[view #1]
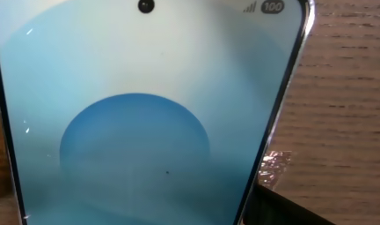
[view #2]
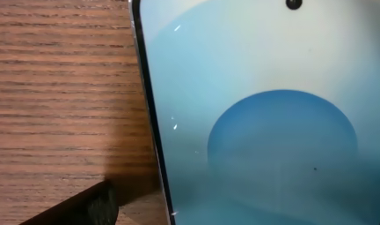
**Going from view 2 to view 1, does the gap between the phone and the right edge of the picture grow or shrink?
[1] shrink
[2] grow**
2

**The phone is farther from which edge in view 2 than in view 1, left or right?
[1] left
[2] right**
1

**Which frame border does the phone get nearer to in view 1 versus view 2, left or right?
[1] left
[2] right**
1

